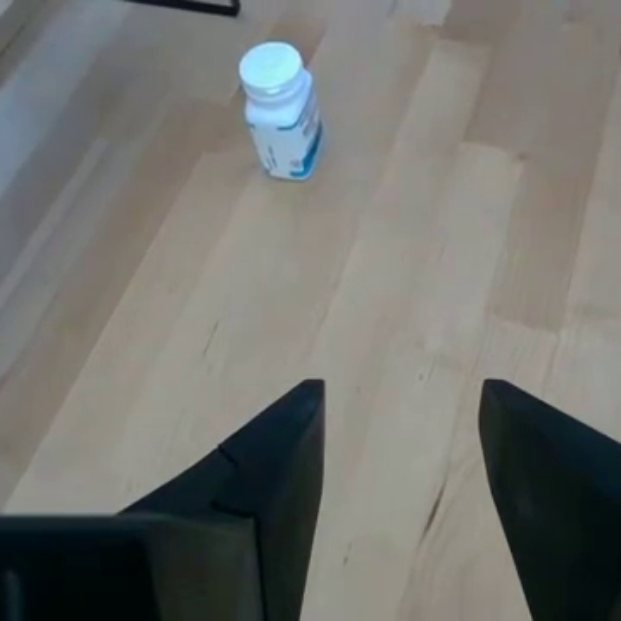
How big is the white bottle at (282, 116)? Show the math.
Actual size ≈ 9.0 cm
Opposite edges: (270, 43), (293, 179)
Size in the image = √((293 - 270)² + (179 - 43)²) = 138 px
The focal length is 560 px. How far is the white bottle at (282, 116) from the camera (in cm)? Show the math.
Depth = focal length · actual size / size in the image = 560 · 9.0 / 138 = 36.5 cm
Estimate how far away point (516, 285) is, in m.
0.35
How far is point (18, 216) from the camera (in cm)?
42.3
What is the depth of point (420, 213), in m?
0.39
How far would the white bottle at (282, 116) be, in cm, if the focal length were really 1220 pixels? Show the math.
Depth = focal length · actual size / size in the image = 1220 · 9.0 / 138 = 79.6 cm
